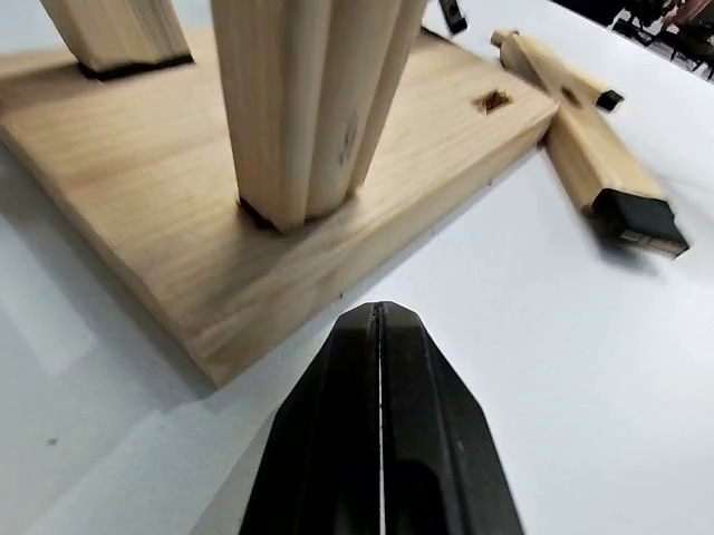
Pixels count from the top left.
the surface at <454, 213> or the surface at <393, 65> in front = The surface at <393, 65>
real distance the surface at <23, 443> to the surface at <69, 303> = 0.040 m
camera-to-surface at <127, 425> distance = 0.086 m
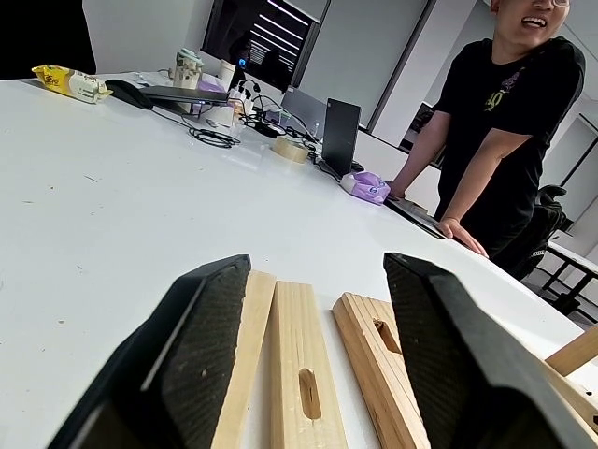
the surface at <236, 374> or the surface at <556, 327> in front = The surface at <236, 374>
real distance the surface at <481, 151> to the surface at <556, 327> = 0.569 m
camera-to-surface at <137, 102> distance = 0.637 m
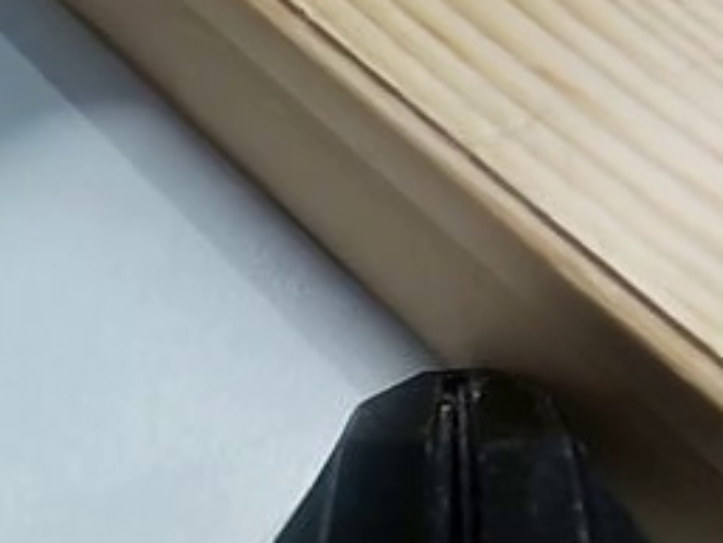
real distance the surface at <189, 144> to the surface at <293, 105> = 0.025 m
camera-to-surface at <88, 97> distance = 0.126 m
